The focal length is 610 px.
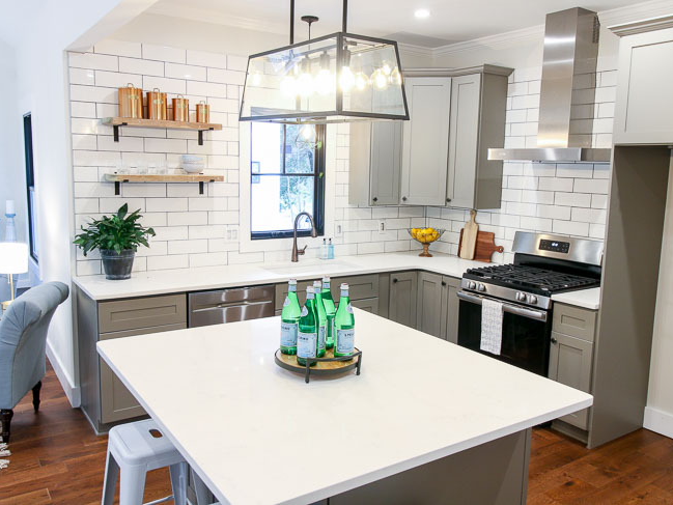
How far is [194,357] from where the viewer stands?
2.47 meters

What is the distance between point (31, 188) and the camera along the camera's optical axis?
614 centimetres

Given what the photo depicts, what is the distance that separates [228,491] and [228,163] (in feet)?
10.9

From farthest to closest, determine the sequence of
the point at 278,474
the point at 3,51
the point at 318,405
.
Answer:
the point at 3,51 > the point at 318,405 > the point at 278,474

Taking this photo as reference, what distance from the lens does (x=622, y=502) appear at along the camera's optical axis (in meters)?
3.11

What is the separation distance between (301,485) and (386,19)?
362cm

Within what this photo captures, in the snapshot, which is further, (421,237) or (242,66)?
(421,237)

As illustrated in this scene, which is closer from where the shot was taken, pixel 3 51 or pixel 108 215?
pixel 108 215

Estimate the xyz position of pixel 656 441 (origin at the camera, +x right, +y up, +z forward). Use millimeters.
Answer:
(2035, -1199, 3821)

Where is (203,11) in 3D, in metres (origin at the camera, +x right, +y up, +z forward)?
(-0.92, 1.66, 4.19)

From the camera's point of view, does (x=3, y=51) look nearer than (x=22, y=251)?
No

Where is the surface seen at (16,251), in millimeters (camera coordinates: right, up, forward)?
(-2456, 8, 4669)

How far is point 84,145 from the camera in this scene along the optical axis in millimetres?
3923

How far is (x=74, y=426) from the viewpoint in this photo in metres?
3.86

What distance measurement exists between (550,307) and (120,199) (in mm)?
2889

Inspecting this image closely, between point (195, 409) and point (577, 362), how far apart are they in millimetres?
2612

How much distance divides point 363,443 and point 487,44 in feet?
13.1

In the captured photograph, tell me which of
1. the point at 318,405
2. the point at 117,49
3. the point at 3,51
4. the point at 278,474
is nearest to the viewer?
the point at 278,474

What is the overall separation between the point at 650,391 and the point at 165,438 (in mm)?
3224

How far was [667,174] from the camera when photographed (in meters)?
3.80

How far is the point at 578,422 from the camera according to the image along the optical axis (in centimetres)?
374

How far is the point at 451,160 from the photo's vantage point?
4.88 m

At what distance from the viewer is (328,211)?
5.07 metres
